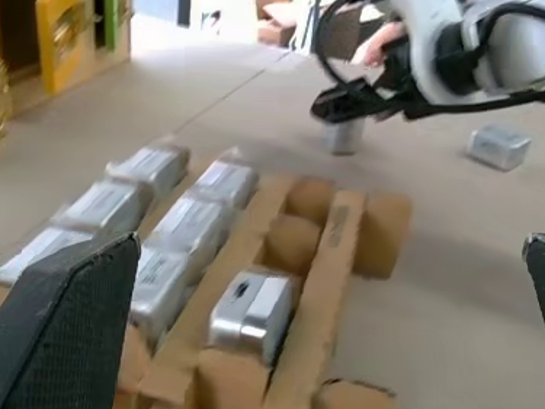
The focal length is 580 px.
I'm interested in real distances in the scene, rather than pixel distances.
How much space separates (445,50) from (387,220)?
112 millimetres

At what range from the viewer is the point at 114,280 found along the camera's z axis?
88 millimetres

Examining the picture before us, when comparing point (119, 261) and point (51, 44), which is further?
point (51, 44)

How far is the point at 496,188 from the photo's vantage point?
1.474 ft

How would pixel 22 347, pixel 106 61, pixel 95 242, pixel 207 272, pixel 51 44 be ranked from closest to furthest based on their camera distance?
pixel 22 347, pixel 95 242, pixel 207 272, pixel 51 44, pixel 106 61

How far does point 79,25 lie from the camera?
515mm

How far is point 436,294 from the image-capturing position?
32.0cm

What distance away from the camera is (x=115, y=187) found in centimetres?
29.9

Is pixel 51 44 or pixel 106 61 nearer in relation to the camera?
pixel 51 44

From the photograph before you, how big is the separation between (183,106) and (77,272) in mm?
467

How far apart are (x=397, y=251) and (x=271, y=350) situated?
126mm

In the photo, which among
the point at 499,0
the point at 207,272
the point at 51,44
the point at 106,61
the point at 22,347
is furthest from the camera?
the point at 106,61

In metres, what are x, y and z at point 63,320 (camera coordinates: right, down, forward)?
(-0.025, 0.014, 0.070)

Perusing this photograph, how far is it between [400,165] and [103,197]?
260 millimetres

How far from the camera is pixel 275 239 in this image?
28.5cm

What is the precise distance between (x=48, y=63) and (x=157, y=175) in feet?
0.615

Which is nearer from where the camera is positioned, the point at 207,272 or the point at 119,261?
the point at 119,261

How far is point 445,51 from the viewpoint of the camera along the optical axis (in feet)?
1.118

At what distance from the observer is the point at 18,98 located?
1.514 feet

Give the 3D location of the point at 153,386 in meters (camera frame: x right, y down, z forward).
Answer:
(-0.043, 0.066, 0.207)

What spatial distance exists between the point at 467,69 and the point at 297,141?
177 millimetres

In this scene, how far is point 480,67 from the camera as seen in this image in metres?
0.330

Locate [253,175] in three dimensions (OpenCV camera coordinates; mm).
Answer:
(-10, -17, 324)
